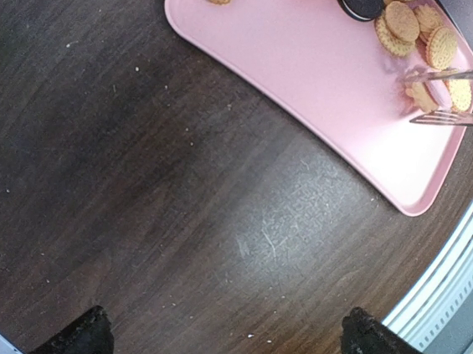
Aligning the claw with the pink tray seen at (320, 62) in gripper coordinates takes 3.0in right and 3.6in up.
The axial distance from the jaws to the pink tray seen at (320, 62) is 6.6in.
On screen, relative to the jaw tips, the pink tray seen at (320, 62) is higher.
